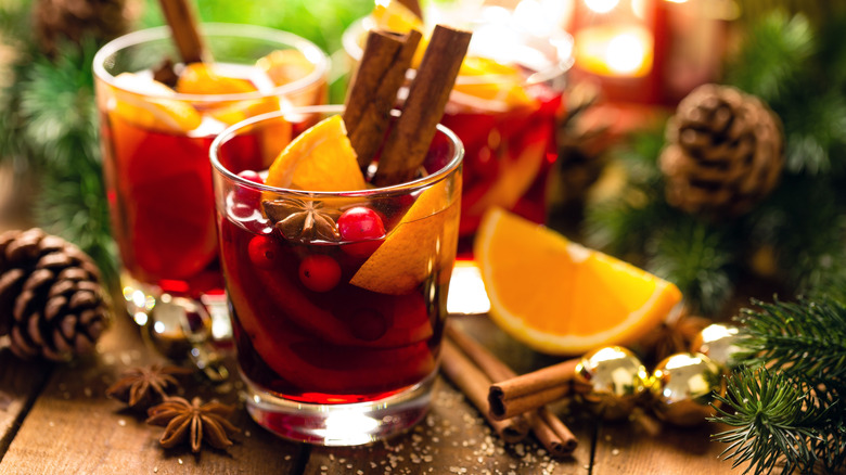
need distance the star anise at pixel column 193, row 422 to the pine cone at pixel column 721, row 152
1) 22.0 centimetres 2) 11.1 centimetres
1) 22.0 centimetres
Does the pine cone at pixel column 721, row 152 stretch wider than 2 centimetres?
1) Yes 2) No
1) Yes
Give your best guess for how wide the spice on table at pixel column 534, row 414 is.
1.3 centimetres
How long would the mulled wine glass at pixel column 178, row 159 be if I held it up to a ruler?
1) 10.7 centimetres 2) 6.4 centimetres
1) 10.7 centimetres
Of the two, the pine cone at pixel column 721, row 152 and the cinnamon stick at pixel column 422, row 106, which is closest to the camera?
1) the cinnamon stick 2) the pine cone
1) the cinnamon stick
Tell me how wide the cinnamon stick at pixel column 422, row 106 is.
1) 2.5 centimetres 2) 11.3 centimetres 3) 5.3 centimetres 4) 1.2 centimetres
4) 1.2 centimetres
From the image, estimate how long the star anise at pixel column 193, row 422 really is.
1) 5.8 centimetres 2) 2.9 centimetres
2) 2.9 centimetres
